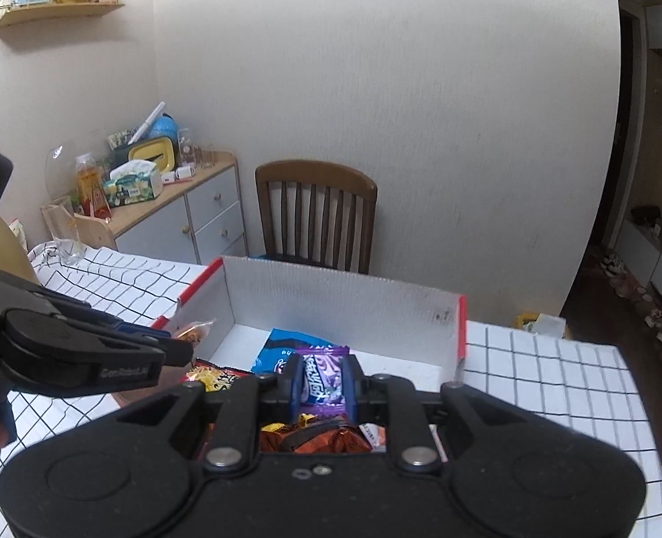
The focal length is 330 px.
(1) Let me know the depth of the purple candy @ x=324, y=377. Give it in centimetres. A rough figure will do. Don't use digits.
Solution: Thirteen centimetres.
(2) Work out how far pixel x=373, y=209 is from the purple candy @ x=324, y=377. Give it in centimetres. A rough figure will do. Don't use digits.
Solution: Eighty-five centimetres.
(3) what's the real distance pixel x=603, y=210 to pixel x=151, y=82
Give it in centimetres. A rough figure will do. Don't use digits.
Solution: Three hundred eighteen centimetres.
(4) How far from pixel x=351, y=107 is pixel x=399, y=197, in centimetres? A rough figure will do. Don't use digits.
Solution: Thirty-three centimetres.
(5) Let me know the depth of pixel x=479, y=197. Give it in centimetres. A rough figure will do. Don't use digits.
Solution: Ninety-six centimetres.
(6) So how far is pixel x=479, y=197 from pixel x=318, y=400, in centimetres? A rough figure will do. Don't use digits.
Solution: One hundred centimetres.
